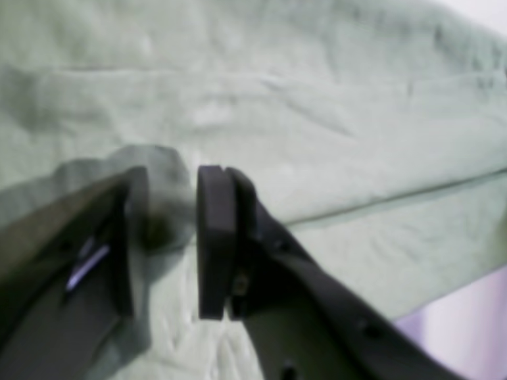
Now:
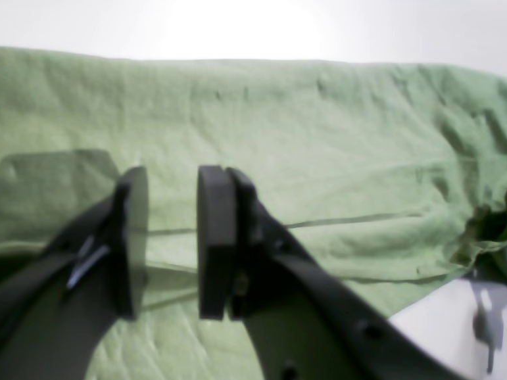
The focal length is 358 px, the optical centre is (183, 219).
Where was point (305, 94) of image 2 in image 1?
[423, 38]
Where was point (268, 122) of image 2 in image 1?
[390, 59]
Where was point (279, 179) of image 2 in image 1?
[389, 126]
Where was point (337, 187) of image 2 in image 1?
[433, 149]
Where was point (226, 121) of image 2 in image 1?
[355, 47]
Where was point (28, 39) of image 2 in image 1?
out of view
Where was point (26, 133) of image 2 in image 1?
out of view
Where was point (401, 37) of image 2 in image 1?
out of view
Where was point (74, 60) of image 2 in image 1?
out of view
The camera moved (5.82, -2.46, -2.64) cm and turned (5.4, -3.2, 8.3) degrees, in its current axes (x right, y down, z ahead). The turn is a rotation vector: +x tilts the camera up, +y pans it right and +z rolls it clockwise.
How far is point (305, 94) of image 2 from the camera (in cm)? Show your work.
Same point in image 1: (423, 38)
Lens distortion: small
Without the rotation = (423, 38) rotated by (-5.4, 3.2, -8.3) degrees = (414, 40)
Shift in x = 414 - 305 = 109 px
Pixels from centre = 414 - 183 = 231 px
Depth = (focal length * move right - pixels from centre * move ahead) / shift = (358 * 5.82 - 231 * (-2.64)) / 109 = (2083.56 - (-609.84)) / 109 = 2693.4 / 109 = 24.7 cm
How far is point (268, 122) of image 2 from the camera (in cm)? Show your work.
Same point in image 1: (390, 59)
Lens distortion: small
Without the rotation = (390, 59) rotated by (-5.4, 3.2, -8.3) degrees = (385, 65)
Shift in x = 385 - 268 = 117 px
Pixels from centre = 385 - 183 = 202 px
Depth = (focal length * move right - pixels from centre * move ahead) / shift = (358 * 5.82 - 202 * (-2.64)) / 117 = (2083.56 - (-533.28)) / 117 = 2616.84 / 117 = 22.4 cm
